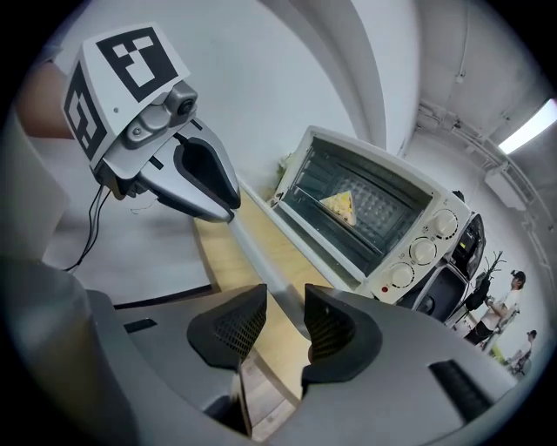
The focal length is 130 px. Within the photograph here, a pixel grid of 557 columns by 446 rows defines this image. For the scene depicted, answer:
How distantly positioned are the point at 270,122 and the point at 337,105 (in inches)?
16.83

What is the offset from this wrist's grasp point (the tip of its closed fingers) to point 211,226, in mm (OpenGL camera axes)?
(-121, 43, -117)

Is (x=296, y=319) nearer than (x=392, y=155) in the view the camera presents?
Yes

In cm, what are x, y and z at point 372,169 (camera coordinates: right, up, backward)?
(21.5, 12.3, -26.3)

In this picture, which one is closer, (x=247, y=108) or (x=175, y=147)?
(x=175, y=147)

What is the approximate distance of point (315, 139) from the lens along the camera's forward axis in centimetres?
32.8

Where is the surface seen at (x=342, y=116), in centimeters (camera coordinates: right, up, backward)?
(34.9, 60.5, -59.8)

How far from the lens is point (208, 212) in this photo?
0.12 meters

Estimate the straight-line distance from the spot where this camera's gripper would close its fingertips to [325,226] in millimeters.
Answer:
279

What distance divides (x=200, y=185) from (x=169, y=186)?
28 millimetres

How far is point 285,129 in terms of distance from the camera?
464 mm

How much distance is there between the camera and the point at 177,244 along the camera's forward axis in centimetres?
43.2

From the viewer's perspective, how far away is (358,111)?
2.099 feet

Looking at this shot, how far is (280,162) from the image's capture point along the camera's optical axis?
55.2 centimetres

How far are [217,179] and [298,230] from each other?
264mm

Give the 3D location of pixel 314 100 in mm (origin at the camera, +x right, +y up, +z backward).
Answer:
(141, 521, -440)

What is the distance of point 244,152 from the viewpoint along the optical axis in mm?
434

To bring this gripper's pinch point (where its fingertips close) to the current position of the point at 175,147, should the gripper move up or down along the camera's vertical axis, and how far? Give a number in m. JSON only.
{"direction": "up", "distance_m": 0.120}

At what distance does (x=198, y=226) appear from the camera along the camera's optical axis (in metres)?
0.21

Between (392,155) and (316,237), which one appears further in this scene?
(316,237)

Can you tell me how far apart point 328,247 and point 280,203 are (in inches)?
7.72

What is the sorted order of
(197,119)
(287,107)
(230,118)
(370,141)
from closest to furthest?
(197,119) < (230,118) < (287,107) < (370,141)

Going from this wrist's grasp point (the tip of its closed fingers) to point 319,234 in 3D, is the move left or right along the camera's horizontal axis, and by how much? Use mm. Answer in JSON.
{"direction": "right", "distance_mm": 104}

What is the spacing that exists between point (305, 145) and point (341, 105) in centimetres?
52.9

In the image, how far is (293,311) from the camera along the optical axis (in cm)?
10.4

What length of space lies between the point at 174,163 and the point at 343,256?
1.108 ft

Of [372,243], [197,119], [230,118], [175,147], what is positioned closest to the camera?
[175,147]
